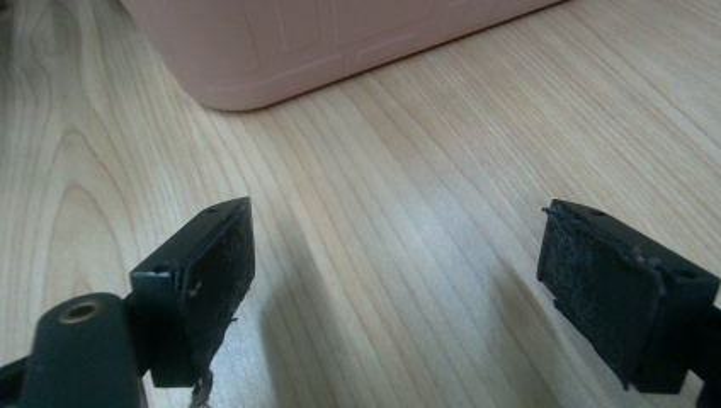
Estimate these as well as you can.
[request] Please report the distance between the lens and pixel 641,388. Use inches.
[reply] Approximately 2.5 inches.
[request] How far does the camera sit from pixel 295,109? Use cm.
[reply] Approximately 14.5 centimetres.
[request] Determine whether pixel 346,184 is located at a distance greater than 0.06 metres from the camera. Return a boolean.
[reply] True
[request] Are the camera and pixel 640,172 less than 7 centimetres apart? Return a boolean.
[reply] False
